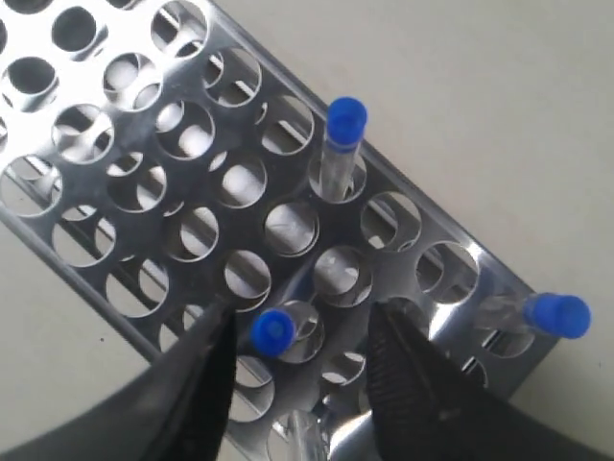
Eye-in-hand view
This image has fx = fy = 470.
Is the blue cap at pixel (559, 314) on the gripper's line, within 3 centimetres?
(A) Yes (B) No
B
